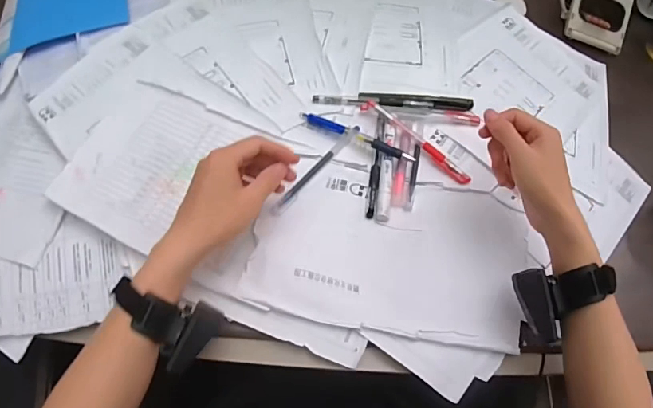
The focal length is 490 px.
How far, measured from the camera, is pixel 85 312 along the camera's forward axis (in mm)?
451

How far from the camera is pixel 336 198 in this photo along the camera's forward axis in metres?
0.527

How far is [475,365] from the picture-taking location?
45.2cm

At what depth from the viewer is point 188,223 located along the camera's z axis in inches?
16.00

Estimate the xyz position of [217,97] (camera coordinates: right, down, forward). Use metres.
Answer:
(-0.130, -0.132, 0.578)

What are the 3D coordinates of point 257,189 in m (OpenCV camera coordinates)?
(-0.063, -0.014, 0.447)

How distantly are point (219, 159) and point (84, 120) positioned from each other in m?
0.236

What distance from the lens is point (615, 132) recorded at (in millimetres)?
605

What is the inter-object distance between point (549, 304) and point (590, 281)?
4.6cm

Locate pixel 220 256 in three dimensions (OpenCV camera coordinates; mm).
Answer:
(-107, 51, 481)

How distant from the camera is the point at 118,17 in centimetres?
64.1

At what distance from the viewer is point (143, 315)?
0.371m

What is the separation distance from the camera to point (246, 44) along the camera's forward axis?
62.8 centimetres

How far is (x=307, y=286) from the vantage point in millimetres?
475
